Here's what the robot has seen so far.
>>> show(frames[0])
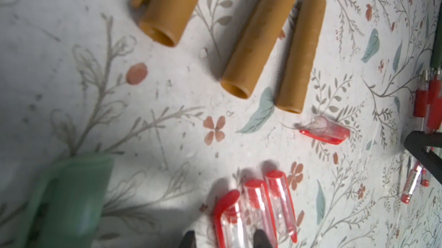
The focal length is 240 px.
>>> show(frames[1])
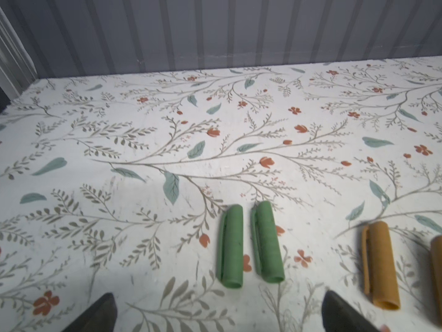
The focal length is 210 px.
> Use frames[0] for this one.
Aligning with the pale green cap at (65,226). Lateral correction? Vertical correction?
4.1 cm left and 3.4 cm up to line up with the pale green cap at (65,226).
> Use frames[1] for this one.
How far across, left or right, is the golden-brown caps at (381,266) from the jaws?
It comes to 10.6 cm right.
